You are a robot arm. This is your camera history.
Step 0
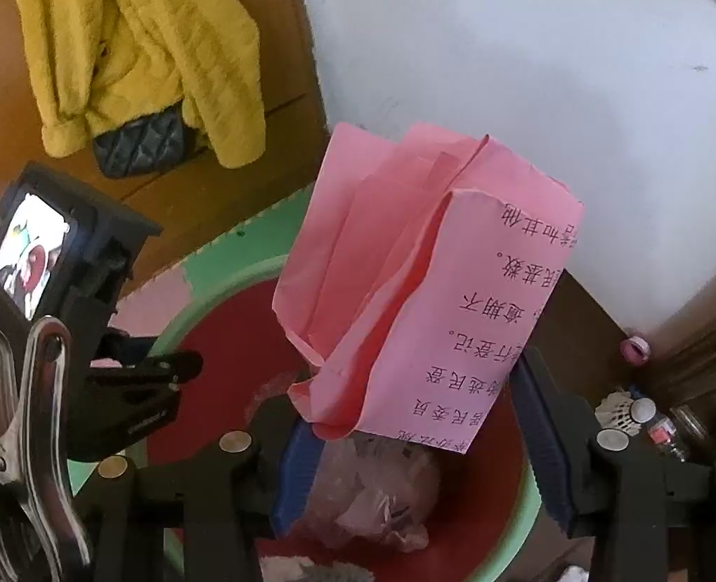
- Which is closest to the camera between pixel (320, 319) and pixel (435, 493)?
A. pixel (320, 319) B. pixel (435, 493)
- A
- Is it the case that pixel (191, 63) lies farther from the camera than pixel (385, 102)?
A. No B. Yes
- A
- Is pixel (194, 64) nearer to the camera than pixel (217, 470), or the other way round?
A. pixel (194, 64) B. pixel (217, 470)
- B
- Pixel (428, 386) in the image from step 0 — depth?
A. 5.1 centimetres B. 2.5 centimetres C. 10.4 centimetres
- C
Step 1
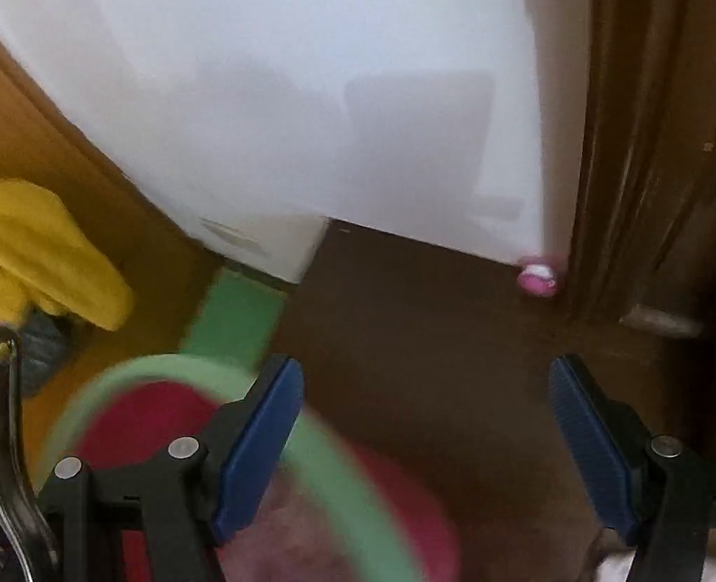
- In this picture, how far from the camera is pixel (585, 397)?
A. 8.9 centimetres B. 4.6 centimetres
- A
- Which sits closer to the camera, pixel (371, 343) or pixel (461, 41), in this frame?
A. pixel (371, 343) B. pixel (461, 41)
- B
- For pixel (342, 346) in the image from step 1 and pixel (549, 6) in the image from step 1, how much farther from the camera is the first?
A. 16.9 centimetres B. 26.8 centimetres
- B
